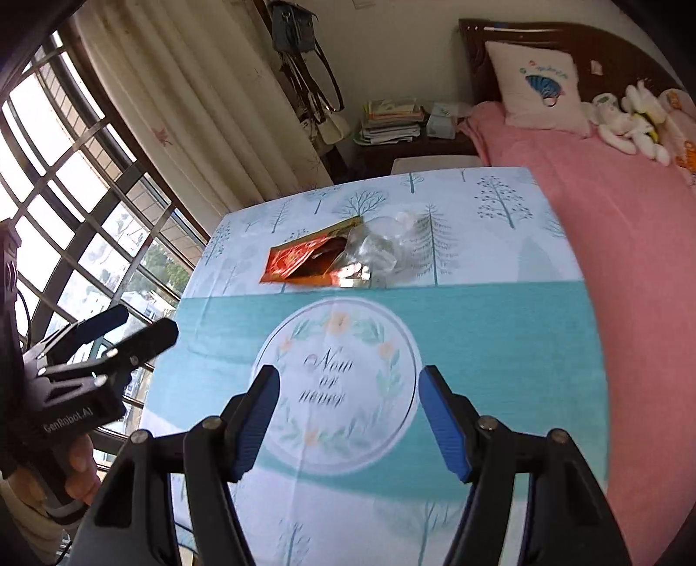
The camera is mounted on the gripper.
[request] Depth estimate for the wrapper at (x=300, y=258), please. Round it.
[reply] 34 centimeters
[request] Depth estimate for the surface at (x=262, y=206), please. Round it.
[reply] 53 centimeters
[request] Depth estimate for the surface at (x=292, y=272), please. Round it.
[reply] 34 centimeters
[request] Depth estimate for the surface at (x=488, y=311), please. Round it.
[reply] 26 centimeters
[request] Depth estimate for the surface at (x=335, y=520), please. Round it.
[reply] 19 centimeters
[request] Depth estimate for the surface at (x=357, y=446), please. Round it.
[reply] 23 centimeters
